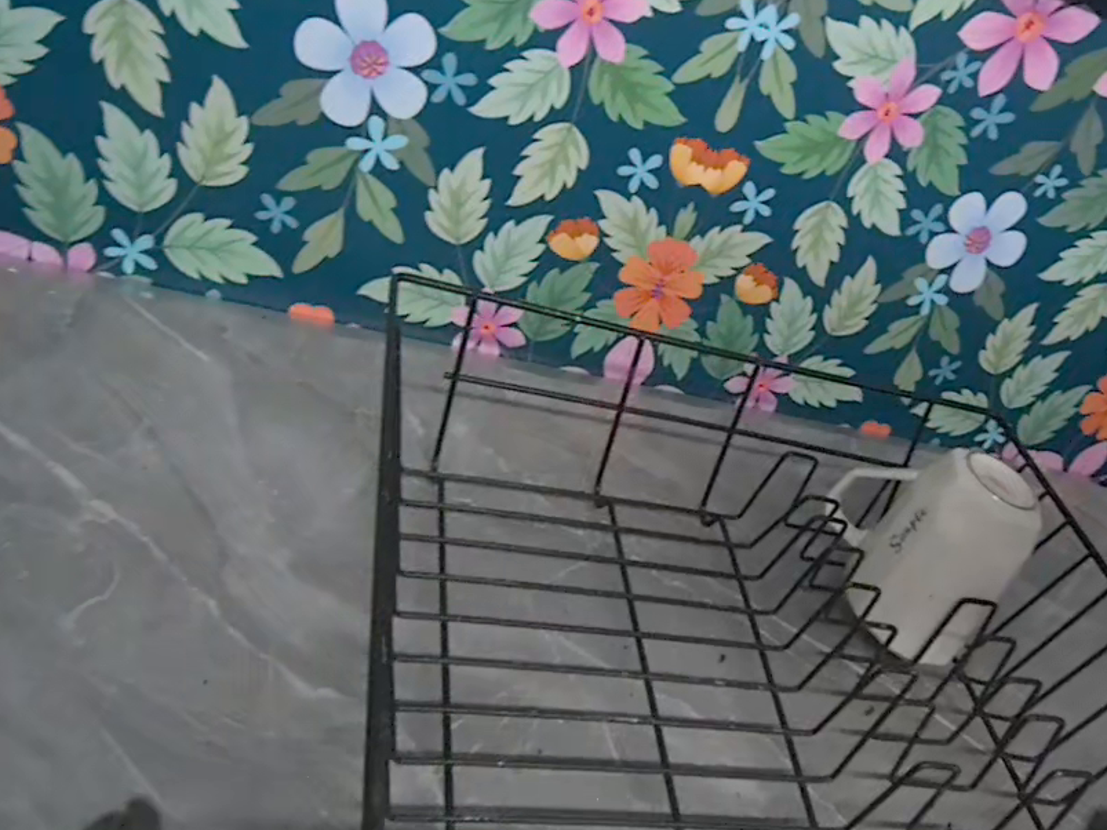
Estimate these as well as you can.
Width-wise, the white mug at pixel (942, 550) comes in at 4.4 inches.
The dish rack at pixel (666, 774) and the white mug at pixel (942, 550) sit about 7.9 inches from each other.
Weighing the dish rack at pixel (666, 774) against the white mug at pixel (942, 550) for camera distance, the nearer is the dish rack.
